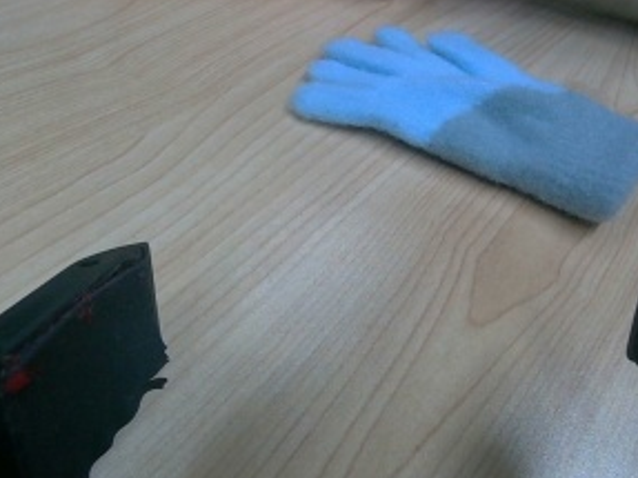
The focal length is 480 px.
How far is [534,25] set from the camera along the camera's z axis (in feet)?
0.79

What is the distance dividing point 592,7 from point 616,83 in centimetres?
7.8

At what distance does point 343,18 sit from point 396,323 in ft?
0.56

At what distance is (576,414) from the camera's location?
0.11 meters

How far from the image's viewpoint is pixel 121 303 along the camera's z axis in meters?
0.08

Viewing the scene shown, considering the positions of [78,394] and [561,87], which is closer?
[78,394]

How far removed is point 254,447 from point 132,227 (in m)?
0.08

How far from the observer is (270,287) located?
0.441ft

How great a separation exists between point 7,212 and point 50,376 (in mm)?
110

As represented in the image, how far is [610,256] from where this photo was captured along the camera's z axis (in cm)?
14.4

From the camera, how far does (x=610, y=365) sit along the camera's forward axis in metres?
0.12

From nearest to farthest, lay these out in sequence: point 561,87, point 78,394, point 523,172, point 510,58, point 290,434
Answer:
point 78,394, point 290,434, point 523,172, point 561,87, point 510,58

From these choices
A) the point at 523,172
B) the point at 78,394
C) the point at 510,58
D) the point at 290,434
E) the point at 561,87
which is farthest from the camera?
the point at 510,58

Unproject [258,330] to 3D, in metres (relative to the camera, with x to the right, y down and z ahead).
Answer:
(-0.015, 0.024, 0.126)

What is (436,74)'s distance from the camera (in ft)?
0.61

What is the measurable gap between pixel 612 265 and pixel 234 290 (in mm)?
114

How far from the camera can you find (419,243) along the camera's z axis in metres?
0.15

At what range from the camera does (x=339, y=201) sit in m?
0.16

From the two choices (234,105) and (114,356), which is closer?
(114,356)

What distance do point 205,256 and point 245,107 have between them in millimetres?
72

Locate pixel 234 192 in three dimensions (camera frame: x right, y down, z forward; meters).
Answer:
(-0.027, -0.015, 0.158)

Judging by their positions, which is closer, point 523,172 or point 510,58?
point 523,172

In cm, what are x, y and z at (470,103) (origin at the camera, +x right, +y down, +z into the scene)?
(5.4, -4.9, 17.0)
